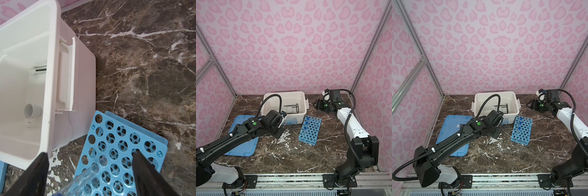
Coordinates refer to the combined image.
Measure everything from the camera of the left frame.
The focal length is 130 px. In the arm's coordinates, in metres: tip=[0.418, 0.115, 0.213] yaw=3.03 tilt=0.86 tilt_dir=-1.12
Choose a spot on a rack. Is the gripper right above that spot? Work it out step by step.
Rack: at (121, 149)
Where the gripper would land: (134, 135)
Error right in the image ≈ -0.024 m
Error up in the image ≈ -0.023 m
Image right, in the arm's axes = (cos(yaw), sin(yaw)) = (cos(3.03), sin(3.03)) = (-0.994, 0.111)
Image up, in the arm's axes = (-sin(yaw), cos(yaw)) = (-0.111, -0.994)
Move = error right × image right + error up × image up = -0.024 × (-0.994, 0.111) + (-0.023) × (-0.111, -0.994) = (0.026, 0.020) m
New position = tip + move = (0.418, 0.115) + (0.026, 0.020) = (0.444, 0.135) m
Distance to move = √(0.026² + 0.020²) = 0.033 m
Lined up (within 0.02 m)? 0.033 ≥ 0.02, so no
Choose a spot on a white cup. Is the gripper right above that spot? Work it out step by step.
White cup: at (32, 111)
Where the gripper would land: (134, 135)
Error right in the image ≈ -0.293 m
Error up in the image ≈ 0.045 m
Image right, in the arm's axes = (cos(yaw), sin(yaw)) = (cos(3.03), sin(3.03)) = (-0.994, 0.111)
Image up, in the arm's axes = (-sin(yaw), cos(yaw)) = (-0.111, -0.994)
Move = error right × image right + error up × image up = -0.293 × (-0.994, 0.111) + 0.045 × (-0.111, -0.994) = (0.286, -0.077) m
New position = tip + move = (0.418, 0.115) + (0.286, -0.077) = (0.704, 0.038) m
Distance to move = √(0.286² + (-0.077)²) = 0.296 m
Lined up (within 0.02 m)? 0.296 ≥ 0.02, so no
